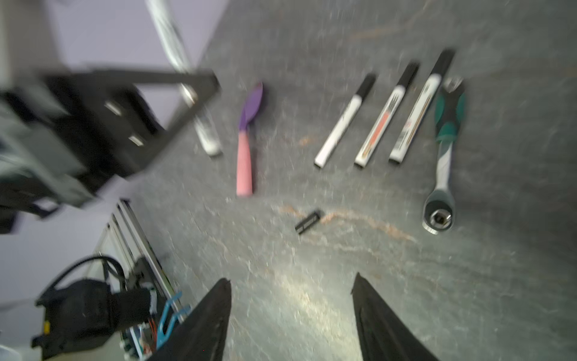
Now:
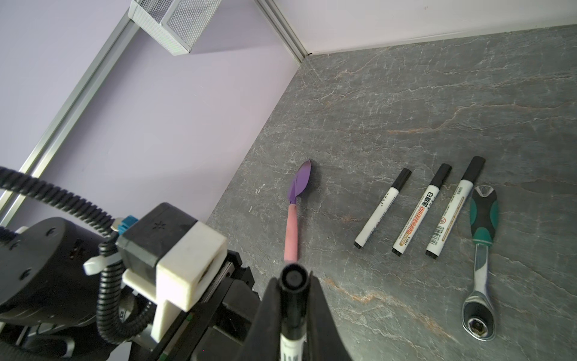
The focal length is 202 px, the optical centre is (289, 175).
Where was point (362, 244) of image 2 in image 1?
[322, 164]
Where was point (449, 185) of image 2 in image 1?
[415, 86]
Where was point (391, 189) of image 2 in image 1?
[353, 100]
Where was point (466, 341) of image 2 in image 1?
[424, 238]
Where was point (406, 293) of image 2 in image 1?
[368, 205]
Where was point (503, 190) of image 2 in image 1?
[471, 82]
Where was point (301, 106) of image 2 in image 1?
[249, 19]
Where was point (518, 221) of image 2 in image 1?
[482, 113]
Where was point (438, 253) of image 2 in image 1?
[401, 159]
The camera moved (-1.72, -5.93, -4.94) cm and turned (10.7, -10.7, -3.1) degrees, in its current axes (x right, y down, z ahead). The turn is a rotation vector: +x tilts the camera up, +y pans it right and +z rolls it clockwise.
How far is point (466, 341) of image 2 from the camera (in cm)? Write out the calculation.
Same point in image 1: (424, 238)
Lens distortion: small, but non-square pixels can throw off triangulation
Estimated depth ≈ 21.3 cm
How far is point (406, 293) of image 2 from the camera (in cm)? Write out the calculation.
Same point in image 1: (368, 205)
Lens distortion: small, but non-square pixels can throw off triangulation
Estimated depth ≈ 26.0 cm
